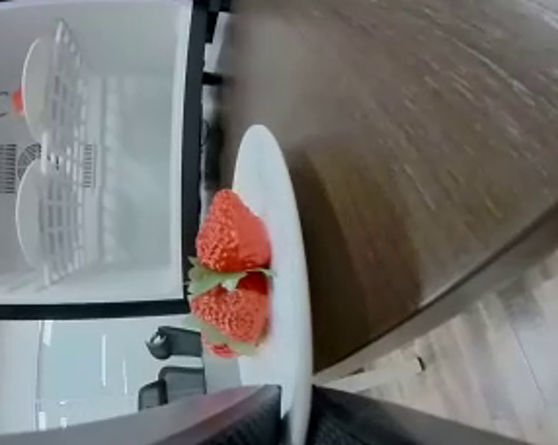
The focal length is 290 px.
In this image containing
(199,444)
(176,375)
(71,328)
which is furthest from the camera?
(71,328)

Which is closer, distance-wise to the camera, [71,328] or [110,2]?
[110,2]

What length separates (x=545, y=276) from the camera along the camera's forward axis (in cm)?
62.2

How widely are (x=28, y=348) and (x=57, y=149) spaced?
336.1 centimetres

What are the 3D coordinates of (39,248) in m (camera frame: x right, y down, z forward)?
(-0.298, 0.028, 0.313)

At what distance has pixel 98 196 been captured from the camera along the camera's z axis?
494 millimetres

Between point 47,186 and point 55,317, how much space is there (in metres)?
0.164

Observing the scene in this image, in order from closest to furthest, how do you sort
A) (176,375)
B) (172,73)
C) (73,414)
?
(172,73)
(176,375)
(73,414)

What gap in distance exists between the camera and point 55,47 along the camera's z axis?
0.314 m

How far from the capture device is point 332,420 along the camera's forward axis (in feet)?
0.254

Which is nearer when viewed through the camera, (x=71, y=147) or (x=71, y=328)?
(x=71, y=147)

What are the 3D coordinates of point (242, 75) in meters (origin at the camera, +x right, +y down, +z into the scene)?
(-0.033, -0.134, 0.257)

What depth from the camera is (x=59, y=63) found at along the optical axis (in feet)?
1.077

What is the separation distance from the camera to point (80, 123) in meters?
0.441

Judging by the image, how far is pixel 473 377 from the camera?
2.588 feet

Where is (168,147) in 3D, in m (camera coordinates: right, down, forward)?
(-0.200, -0.138, 0.519)

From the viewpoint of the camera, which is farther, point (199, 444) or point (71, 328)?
point (71, 328)

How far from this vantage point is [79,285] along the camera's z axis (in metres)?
0.335

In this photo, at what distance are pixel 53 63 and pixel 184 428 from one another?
45.2 cm

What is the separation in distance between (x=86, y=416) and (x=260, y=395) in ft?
10.613

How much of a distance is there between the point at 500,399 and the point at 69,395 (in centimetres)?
331.0

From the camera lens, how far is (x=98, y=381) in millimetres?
2380

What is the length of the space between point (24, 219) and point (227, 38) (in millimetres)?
323
